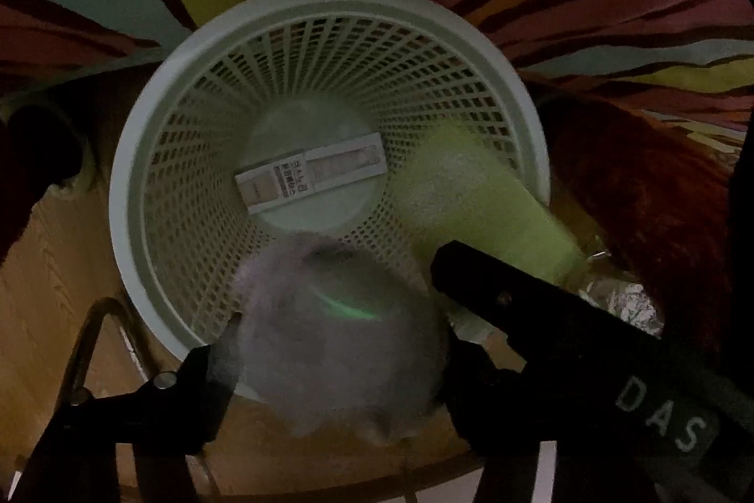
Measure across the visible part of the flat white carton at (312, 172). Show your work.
Physical size ≈ 4.9 cm
Endpoints: (305, 150), (319, 192)
Apparent size = √((319 − 305)² + (192 − 150)²) = 44 px
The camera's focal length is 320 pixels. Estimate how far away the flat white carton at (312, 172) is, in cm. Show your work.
Distance = focal length × physical size / apparent size = 320 × 4.9 / 44 = 35.6 cm
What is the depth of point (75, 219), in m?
0.322
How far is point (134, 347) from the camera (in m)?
0.393
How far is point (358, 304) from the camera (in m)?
0.088
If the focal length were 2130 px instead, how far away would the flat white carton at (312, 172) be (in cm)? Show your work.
Distance = focal length × physical size / apparent size = 2130 × 4.9 / 44 = 237.2 cm
